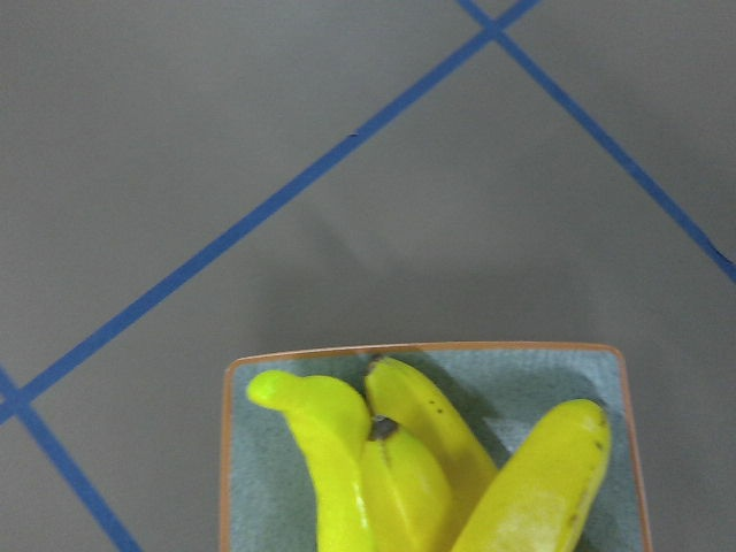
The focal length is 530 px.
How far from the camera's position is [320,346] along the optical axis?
0.335 metres

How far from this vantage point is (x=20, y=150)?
0.344 meters

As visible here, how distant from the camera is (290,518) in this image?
270mm

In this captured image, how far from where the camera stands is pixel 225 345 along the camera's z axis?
0.331 meters

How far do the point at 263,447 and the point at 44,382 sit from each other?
0.498 ft

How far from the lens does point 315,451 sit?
0.241 metres

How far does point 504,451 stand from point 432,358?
62mm

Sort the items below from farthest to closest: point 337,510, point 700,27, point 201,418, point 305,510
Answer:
point 700,27, point 201,418, point 305,510, point 337,510

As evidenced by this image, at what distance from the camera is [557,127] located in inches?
14.81

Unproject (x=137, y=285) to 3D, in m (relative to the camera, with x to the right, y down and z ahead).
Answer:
(-0.144, 0.005, 0.333)

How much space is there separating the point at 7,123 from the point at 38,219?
0.070m

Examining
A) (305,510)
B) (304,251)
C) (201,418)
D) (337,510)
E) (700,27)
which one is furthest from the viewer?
(700,27)

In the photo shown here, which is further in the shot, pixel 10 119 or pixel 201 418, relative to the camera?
pixel 10 119

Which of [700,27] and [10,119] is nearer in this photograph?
[10,119]

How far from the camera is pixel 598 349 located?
282 millimetres

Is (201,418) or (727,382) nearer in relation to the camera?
(201,418)

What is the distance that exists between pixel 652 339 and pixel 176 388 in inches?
12.06

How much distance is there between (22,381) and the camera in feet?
1.043

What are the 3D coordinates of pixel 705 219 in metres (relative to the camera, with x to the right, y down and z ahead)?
(0.236, -0.041, 0.372)

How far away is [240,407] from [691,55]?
1.327ft

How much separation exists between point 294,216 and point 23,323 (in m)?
0.177

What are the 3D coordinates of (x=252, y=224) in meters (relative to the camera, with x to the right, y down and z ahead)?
(-0.075, -0.035, 0.346)

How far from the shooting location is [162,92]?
1.177ft
